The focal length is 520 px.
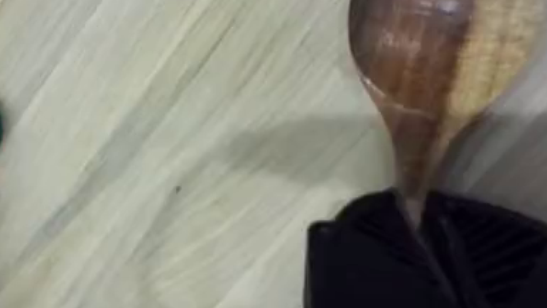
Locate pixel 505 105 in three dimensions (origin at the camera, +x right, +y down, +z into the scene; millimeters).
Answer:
(90, -19, 198)

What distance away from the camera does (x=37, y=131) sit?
26.5 cm

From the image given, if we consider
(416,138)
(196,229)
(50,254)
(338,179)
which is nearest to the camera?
(416,138)

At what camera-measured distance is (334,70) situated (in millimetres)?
219

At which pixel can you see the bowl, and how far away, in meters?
[443,7], 0.188 meters

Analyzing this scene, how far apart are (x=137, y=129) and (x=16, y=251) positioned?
0.307ft

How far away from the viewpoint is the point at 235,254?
233mm

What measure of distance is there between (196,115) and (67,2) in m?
0.089

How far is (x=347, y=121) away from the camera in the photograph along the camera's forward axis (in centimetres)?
21.7

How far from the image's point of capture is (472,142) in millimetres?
200

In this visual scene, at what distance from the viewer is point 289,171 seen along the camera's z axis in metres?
0.225

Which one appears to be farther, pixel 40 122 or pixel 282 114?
pixel 40 122

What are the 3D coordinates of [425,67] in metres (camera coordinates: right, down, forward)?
(0.057, -0.032, 0.190)

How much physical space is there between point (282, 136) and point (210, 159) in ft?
0.115

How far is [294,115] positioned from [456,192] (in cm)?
7.4

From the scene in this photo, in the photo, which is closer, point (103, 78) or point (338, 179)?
point (338, 179)

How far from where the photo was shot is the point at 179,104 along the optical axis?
0.791 ft

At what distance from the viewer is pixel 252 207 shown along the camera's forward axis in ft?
0.757
